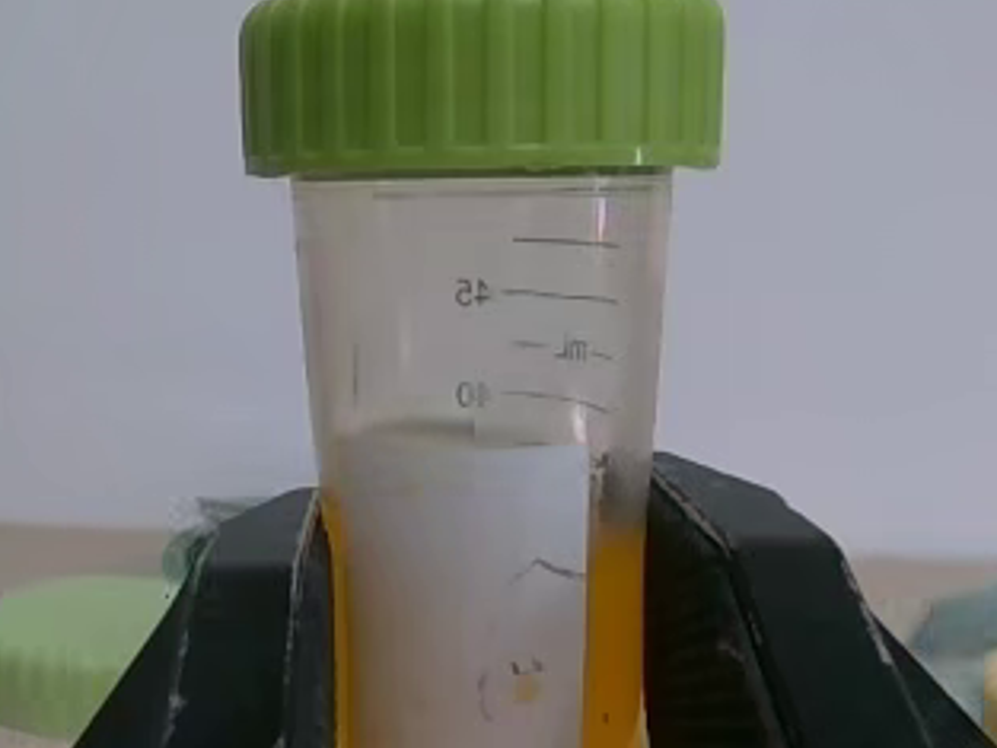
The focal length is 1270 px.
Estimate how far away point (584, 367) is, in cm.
8.3
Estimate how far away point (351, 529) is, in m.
0.090
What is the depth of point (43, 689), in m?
0.167
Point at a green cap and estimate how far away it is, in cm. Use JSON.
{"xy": [460, 71], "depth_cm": 7.4}
